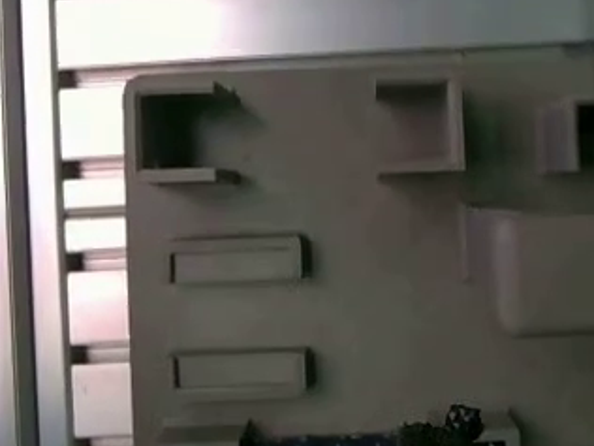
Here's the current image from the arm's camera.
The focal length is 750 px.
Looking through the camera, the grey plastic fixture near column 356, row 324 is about 31.7 cm away.
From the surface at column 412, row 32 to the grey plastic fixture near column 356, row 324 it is 12.7 cm.
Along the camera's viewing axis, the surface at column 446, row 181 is 31.0 cm out.
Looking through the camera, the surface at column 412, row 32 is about 31.5 cm away.
